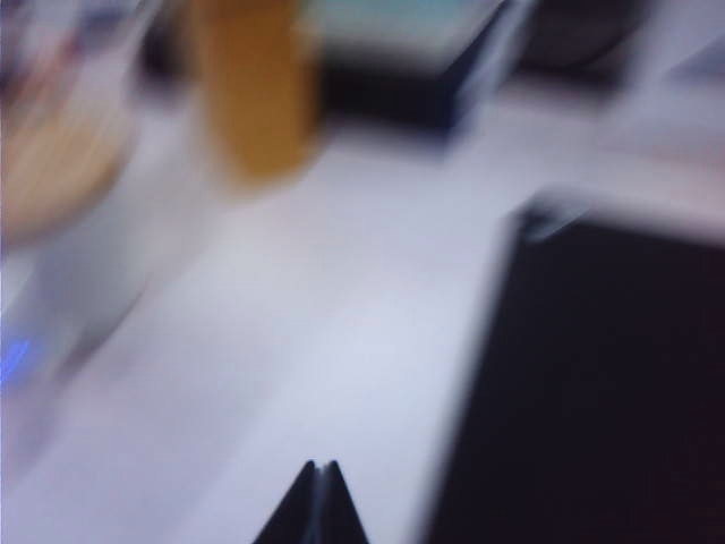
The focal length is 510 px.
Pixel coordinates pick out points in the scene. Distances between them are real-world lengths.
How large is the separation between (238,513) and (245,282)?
12.9 cm

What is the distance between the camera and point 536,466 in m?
0.206

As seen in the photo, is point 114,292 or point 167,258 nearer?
point 114,292

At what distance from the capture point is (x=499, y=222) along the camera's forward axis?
12.97 inches

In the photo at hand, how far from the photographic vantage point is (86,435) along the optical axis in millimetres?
221

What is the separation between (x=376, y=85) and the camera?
0.387 metres

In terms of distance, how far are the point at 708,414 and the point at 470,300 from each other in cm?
11.6

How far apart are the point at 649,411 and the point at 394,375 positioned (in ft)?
0.365

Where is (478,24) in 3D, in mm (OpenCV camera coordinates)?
(85, -192, 404)

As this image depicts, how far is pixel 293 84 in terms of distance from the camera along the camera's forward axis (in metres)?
0.330

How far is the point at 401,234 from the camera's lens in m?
0.322

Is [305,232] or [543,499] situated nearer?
[543,499]

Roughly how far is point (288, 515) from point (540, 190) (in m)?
0.318

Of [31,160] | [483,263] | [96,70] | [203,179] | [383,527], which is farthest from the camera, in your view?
[96,70]

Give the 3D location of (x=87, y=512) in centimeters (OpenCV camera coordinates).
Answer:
(-10.7, 9.2, 19.7)

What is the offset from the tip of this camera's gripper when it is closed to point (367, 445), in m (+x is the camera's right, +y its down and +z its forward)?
(0.008, 0.036, 0.120)

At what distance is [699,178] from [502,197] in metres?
0.143

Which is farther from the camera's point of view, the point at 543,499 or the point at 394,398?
the point at 394,398

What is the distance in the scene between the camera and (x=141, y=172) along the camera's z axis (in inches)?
14.95

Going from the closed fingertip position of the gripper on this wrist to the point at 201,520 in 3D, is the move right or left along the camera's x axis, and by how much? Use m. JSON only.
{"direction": "left", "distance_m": 0.054}

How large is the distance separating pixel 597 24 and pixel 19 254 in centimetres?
52.1

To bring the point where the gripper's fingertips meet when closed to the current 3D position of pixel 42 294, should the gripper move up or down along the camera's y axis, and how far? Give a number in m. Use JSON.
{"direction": "up", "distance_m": 0.027}

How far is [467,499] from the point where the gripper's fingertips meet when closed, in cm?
12.1

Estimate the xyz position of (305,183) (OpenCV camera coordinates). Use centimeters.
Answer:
(-4.5, -6.2, 36.6)

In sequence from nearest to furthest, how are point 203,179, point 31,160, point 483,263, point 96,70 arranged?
point 31,160 → point 483,263 → point 203,179 → point 96,70

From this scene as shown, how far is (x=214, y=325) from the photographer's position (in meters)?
0.266

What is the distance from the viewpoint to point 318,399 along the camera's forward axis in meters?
0.233
